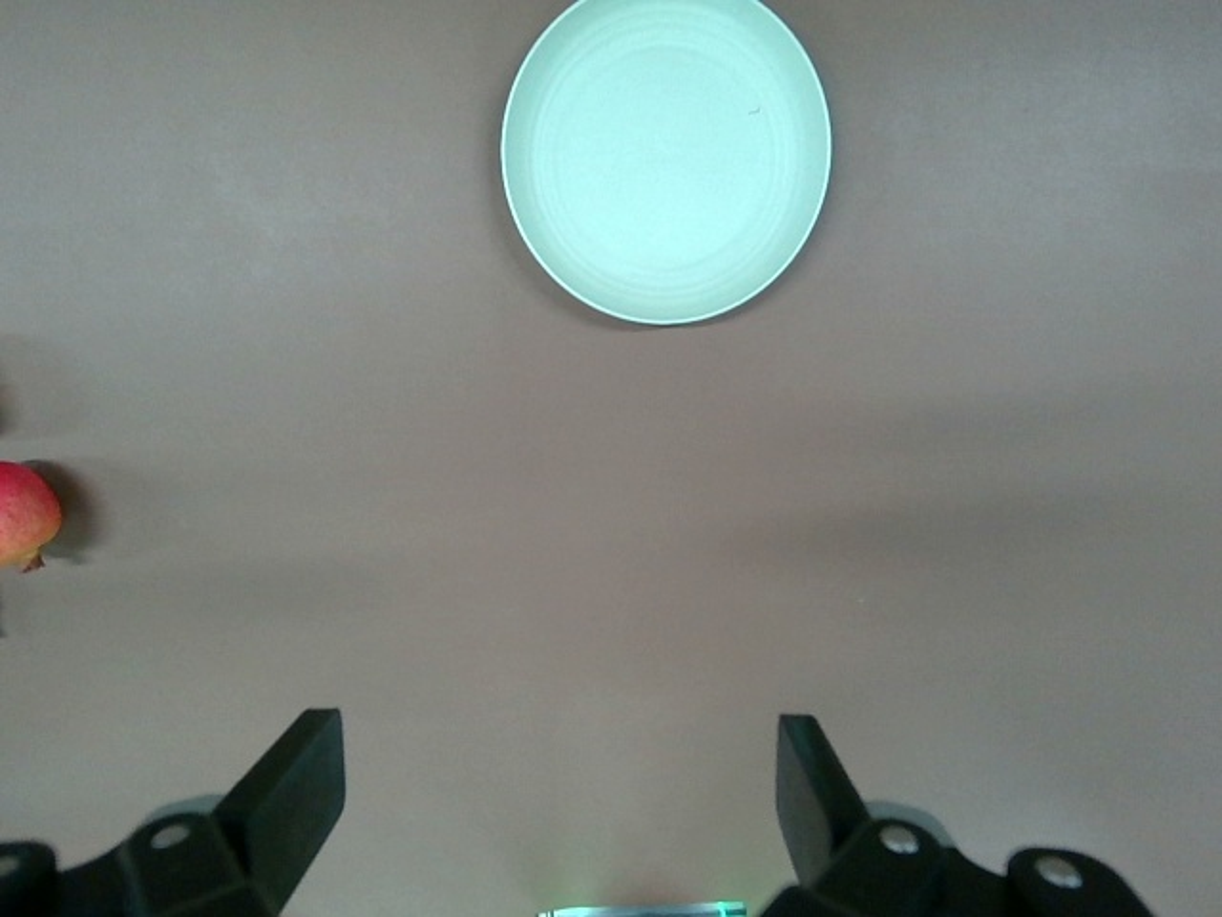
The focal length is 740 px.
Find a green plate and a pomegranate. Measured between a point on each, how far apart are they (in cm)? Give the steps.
Green plate: pixel (667, 155), depth ≈ 51.9 cm
Pomegranate: pixel (21, 516), depth ≈ 54.0 cm
Difference across the image ≈ 53.9 cm
Depth difference = 54.0 - 51.9 = 2.1 cm
Total distance = √(difference across the image² + depth difference²) = √(53.9² + 2.1²) = 53.9 cm
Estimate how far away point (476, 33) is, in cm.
50.5
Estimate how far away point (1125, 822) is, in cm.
64.6
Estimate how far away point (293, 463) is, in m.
0.581
